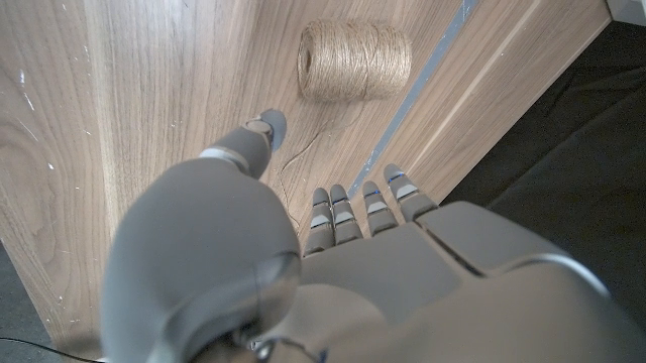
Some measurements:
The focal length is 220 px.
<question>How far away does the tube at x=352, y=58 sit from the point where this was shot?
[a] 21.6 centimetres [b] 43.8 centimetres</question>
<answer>[a] 21.6 centimetres</answer>
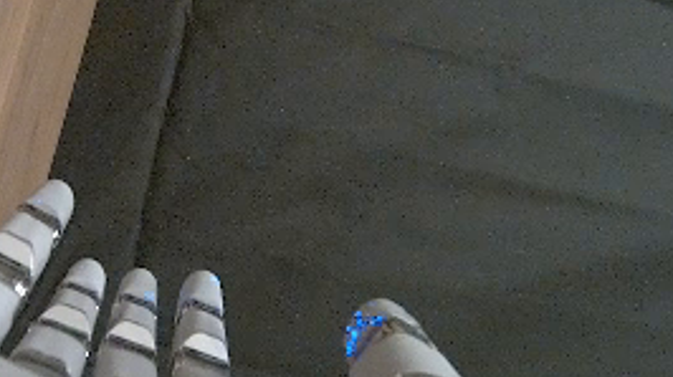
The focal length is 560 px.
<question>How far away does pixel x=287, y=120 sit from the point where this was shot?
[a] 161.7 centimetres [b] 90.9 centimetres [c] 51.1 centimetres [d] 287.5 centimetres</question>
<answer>[c] 51.1 centimetres</answer>
